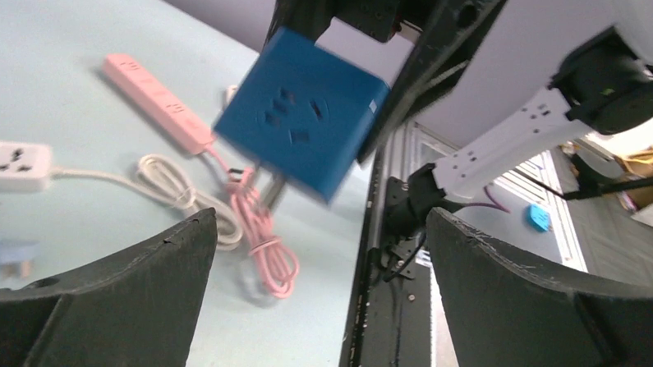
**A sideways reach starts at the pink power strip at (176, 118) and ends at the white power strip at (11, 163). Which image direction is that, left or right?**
Left.

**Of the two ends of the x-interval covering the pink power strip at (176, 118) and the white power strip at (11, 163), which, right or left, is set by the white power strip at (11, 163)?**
Left.

